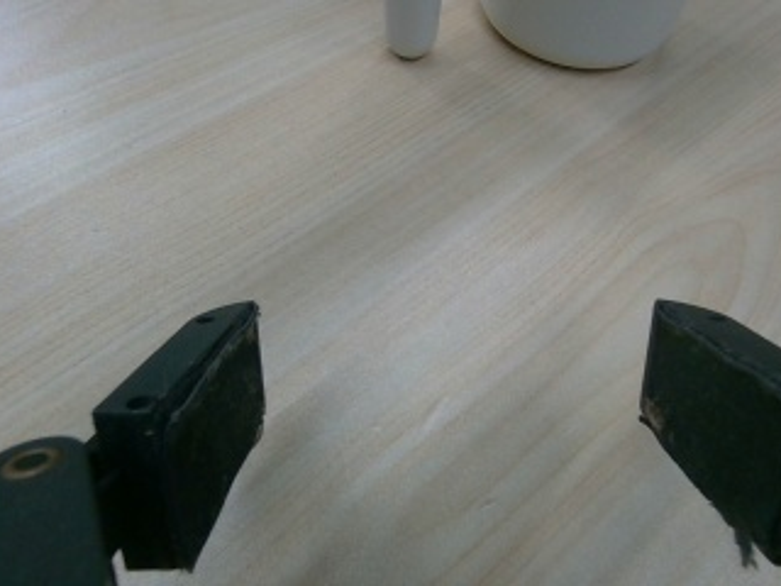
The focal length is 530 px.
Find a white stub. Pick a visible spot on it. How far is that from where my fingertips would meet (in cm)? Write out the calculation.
Where the fingertips would meet: at (460, 323), depth ≈ 11.2 cm
White stub: at (411, 25), depth ≈ 17.0 cm
Forward = object depth − fingertip depth = 17.0 − 11.2 = 5.8 cm
Right of the fingertips ≈ -1.0 cm
Down from the fingertips ≈ -9.3 cm
Distance = √(forward² + right² + down²) = √(5.8² + (-1.0)² + (-9.3)²) = 11.0 cm
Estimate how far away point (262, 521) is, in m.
0.105
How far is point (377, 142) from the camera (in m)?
0.159
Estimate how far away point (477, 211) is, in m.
0.148
